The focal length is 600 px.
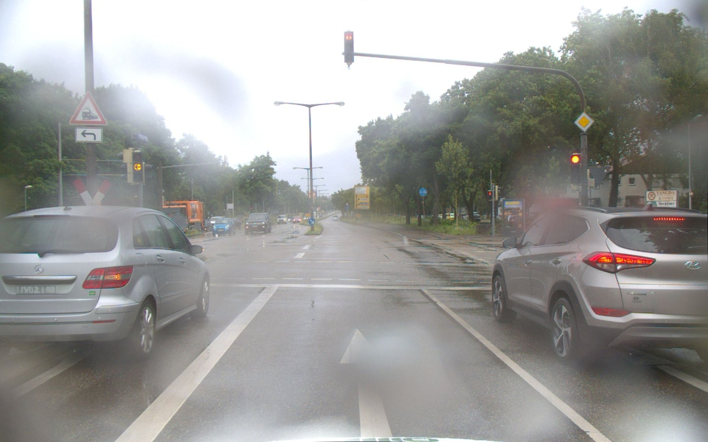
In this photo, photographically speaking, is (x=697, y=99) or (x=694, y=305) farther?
(x=697, y=99)

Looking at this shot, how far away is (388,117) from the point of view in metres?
72.3

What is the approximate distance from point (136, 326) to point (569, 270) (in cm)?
436

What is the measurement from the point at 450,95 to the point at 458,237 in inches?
1139

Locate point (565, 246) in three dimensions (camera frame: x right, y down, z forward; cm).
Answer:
(208, 28, 602)

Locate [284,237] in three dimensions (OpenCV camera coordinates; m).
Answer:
(-5.94, 1.53, 47.11)

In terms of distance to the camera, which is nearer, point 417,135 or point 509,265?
point 509,265

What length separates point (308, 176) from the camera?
47068mm

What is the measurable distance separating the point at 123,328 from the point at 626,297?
4814 millimetres

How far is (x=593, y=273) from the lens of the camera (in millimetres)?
5692

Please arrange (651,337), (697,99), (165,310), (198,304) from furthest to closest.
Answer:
1. (697,99)
2. (198,304)
3. (165,310)
4. (651,337)

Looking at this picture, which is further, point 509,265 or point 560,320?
point 509,265

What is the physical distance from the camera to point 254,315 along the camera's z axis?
924cm

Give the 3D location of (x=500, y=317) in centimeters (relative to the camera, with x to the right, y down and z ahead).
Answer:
(213, 144, 900)

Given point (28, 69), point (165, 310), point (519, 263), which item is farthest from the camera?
point (28, 69)

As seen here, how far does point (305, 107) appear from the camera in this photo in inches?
1867

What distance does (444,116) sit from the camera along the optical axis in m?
51.8

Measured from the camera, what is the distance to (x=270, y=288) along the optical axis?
41.8ft

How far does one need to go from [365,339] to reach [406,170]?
1862 inches

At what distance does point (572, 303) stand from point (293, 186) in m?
42.2

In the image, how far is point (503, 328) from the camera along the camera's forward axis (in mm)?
8446

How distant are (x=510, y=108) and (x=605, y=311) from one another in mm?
47605

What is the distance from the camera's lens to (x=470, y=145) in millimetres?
54466
